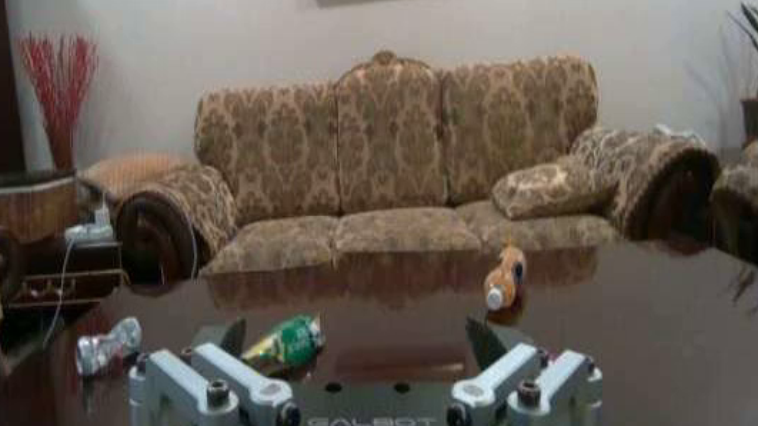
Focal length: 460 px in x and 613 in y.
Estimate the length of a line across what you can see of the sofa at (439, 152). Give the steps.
Real size ≈ 206.7 cm
Opposite edges: (166, 175), (664, 134)
Size in pixels = √((664 - 166)² + (175 - 134)²) = 500 px
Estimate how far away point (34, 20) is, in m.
2.704
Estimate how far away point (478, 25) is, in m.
2.575
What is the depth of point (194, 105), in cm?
269.0
